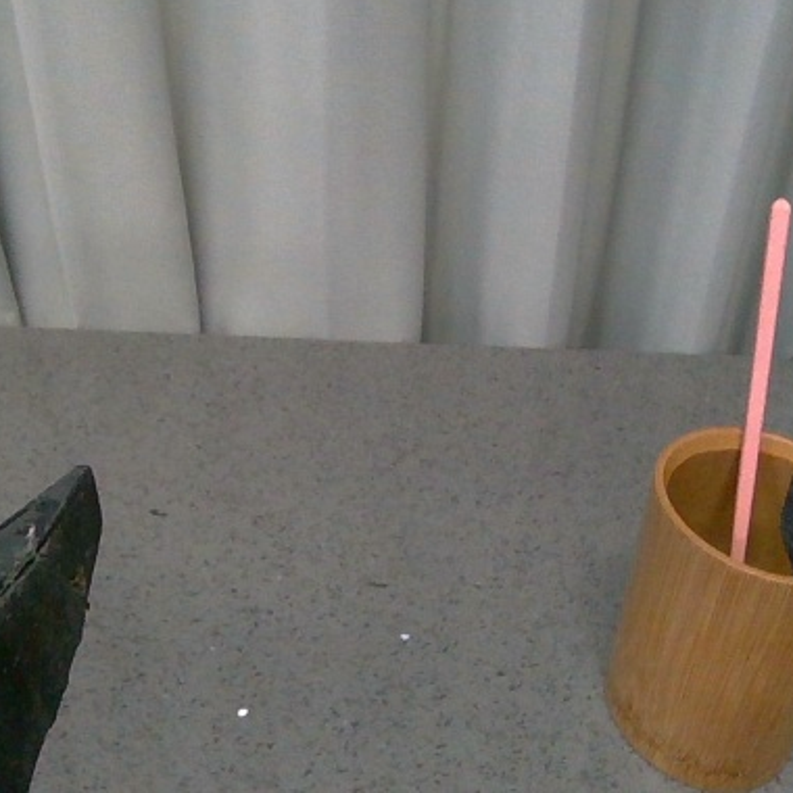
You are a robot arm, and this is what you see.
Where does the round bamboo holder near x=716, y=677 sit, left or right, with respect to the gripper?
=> right
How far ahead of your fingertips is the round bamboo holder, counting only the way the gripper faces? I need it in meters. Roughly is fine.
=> 0.12
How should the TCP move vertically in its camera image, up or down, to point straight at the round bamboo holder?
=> down
